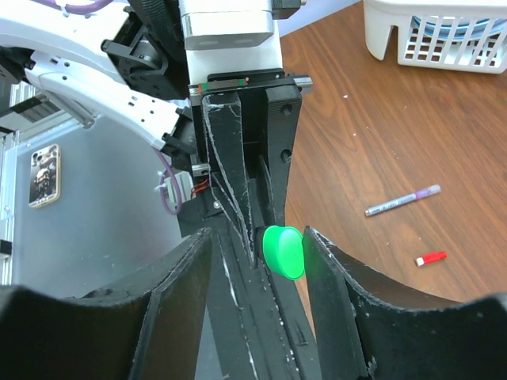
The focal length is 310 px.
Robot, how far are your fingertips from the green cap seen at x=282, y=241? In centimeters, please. 1.4
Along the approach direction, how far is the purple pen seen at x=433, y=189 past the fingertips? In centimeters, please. 23.3
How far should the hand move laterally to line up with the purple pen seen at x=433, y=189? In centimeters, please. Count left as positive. -27.2
